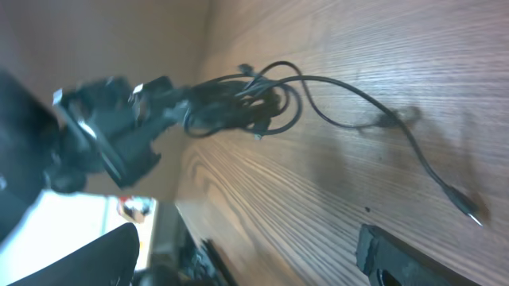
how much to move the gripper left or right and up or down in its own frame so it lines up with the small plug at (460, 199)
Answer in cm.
Move 14.8 cm right and 4.2 cm down.
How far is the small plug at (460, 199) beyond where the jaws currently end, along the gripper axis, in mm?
It's 78 mm.
